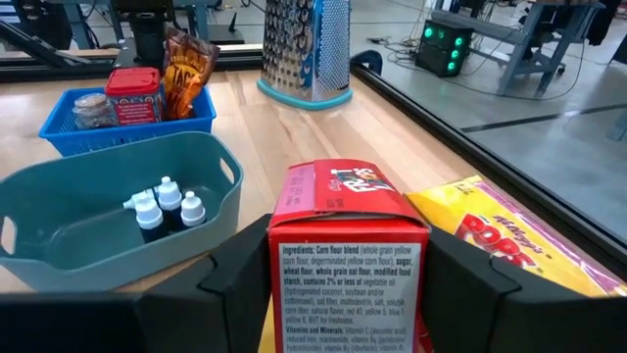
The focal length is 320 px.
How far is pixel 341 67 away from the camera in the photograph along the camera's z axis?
1.604 ft

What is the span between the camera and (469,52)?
3481 mm

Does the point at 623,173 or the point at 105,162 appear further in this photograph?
the point at 623,173

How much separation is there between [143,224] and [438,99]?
9.722ft

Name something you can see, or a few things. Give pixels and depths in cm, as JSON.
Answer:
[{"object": "red tin", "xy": [132, 93], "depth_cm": 30.8}, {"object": "brown packet", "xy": [187, 63], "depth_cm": 35.0}]

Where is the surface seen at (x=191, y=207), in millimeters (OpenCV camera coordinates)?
(-89, 24, 235)

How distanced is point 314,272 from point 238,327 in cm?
2.4

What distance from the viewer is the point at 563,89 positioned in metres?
3.187

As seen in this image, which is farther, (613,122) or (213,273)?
(613,122)

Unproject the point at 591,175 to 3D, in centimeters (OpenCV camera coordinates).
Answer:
(172.2, 0.0, 194.4)

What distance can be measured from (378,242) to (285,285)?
1.07 inches

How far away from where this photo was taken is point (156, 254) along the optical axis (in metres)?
0.217

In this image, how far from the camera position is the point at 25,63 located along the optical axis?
1.740 feet

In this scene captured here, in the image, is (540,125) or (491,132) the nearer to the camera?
(491,132)

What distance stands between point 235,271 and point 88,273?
0.588 feet

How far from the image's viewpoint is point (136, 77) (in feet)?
1.075

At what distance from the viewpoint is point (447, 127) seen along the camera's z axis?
0.421 metres

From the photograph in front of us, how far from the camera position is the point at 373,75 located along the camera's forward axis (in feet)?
1.947
